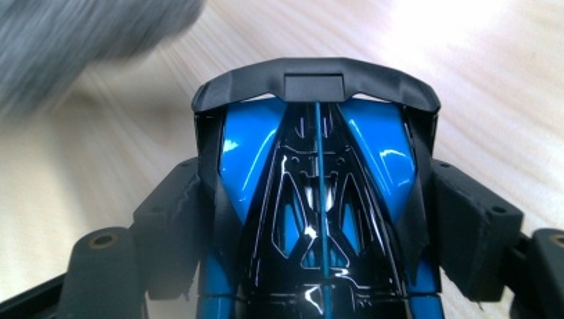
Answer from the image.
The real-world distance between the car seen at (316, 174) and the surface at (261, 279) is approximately 2.8 cm.
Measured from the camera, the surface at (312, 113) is 7.9 cm away.
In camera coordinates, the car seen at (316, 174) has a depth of 7.5 cm.
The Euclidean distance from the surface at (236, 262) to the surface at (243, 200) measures 1.4 cm.
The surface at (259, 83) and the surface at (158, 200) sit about 3.8 cm from each other.
